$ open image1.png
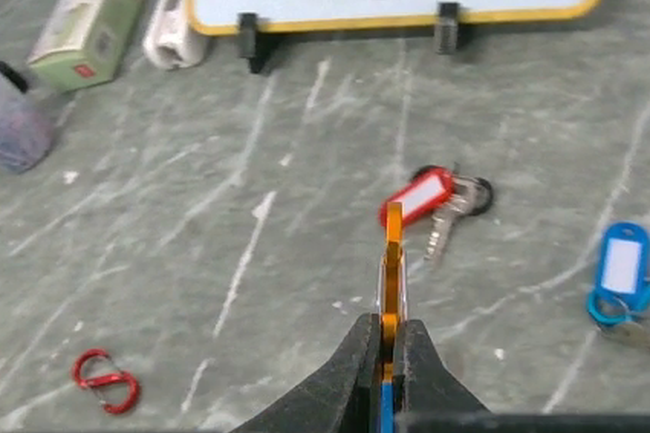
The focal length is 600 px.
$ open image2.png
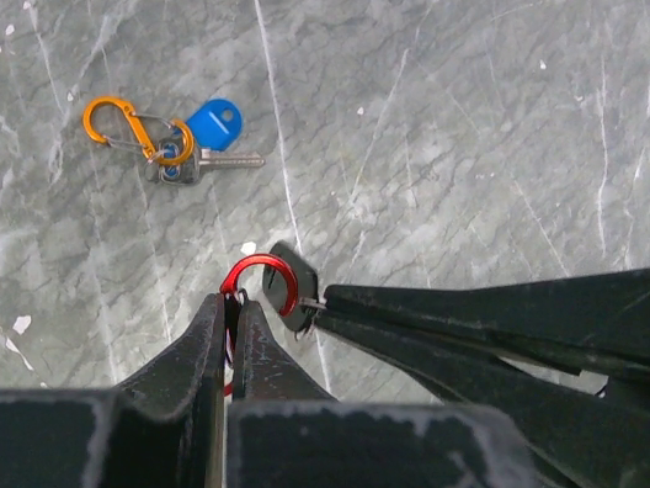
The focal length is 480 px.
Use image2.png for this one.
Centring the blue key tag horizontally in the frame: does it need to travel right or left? right
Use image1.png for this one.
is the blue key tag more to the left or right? right
